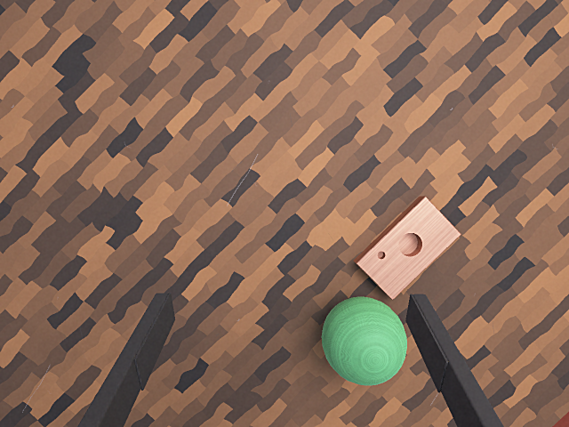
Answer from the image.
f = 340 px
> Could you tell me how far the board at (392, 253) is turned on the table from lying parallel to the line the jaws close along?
45 degrees
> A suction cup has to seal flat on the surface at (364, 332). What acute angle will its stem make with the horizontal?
54 degrees
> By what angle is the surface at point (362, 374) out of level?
28 degrees
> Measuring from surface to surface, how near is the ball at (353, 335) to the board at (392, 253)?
1.0 cm
